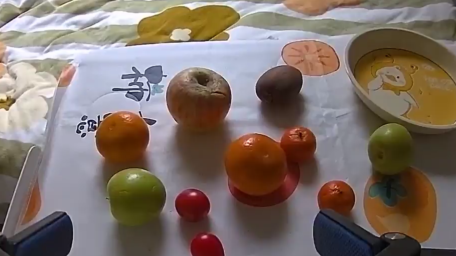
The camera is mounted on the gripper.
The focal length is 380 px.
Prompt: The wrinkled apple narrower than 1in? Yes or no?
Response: No

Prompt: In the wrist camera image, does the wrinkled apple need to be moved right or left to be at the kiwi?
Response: right

